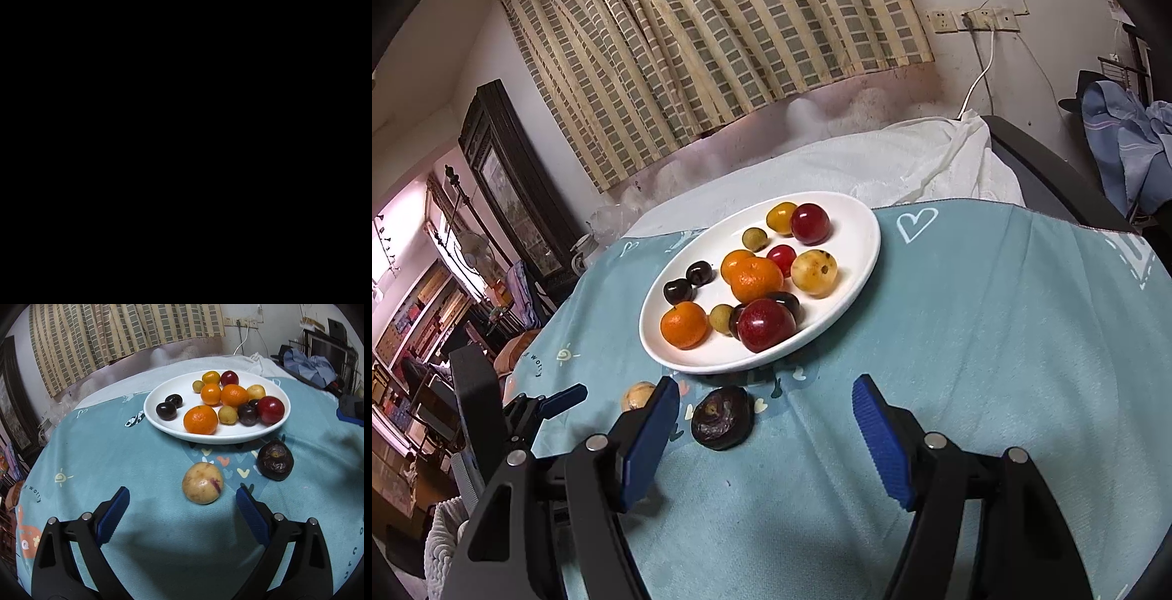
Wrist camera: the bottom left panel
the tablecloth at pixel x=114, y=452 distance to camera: 8.1 inches
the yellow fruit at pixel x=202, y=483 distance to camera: 4.6 inches
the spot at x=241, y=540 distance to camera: 3.8 inches
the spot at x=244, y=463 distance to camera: 5.9 inches
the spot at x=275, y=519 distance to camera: 2.4 inches
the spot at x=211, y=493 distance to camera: 4.6 inches
